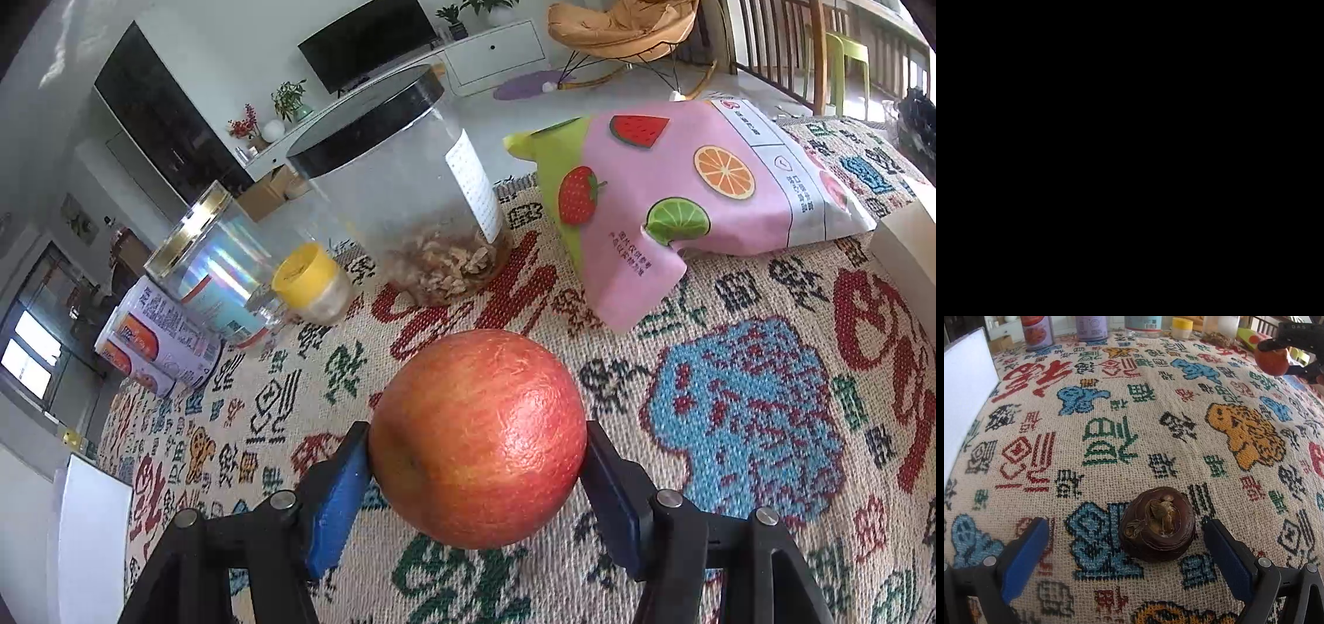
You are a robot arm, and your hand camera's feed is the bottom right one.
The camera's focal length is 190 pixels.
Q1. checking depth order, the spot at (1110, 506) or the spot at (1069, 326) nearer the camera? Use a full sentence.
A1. Between the spot at (1110, 506) and the spot at (1069, 326), the lens is nearest to the spot at (1110, 506).

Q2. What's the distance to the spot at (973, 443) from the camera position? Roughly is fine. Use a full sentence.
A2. From where the picture was taken, the spot at (973, 443) is about 15 cm away.

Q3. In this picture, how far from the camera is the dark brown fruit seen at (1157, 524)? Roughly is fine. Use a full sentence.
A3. The dark brown fruit seen at (1157, 524) is at a depth of 9 cm.

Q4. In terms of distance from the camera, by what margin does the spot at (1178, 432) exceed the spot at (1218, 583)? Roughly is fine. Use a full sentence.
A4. The depth of the spot at (1178, 432) exceeds that of the spot at (1218, 583) by 7 cm.

